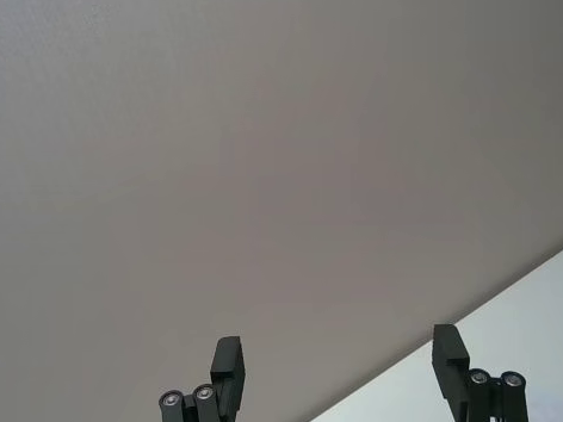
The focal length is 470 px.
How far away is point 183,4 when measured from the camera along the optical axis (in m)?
0.29

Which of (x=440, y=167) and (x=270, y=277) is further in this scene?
(x=440, y=167)

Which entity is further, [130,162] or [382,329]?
[382,329]

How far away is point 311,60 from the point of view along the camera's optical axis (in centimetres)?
33.7

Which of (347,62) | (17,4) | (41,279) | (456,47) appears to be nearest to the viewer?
(17,4)

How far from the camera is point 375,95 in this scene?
0.36 meters

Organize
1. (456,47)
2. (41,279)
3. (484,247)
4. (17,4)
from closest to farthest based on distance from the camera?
1. (17,4)
2. (41,279)
3. (456,47)
4. (484,247)

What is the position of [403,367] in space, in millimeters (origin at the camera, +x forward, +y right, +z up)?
(399, 104, -133)

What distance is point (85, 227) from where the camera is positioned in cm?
29.5

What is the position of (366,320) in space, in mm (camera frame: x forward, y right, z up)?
(395, 72, -91)

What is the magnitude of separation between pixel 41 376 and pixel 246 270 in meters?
0.14

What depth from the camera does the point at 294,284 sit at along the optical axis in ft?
1.19

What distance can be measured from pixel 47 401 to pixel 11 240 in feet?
0.34

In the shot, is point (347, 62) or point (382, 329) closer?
point (347, 62)

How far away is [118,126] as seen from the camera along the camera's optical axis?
292 mm

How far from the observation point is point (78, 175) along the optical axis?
11.33 inches

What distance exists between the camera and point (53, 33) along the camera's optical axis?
0.27 meters

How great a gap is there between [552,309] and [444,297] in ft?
0.31

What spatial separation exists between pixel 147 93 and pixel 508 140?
33.2cm

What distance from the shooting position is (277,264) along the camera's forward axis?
1.155ft

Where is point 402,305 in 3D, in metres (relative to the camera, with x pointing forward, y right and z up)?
(0.409, 0.106, -0.083)

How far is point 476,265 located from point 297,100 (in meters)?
0.24

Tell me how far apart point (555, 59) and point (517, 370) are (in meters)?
0.30
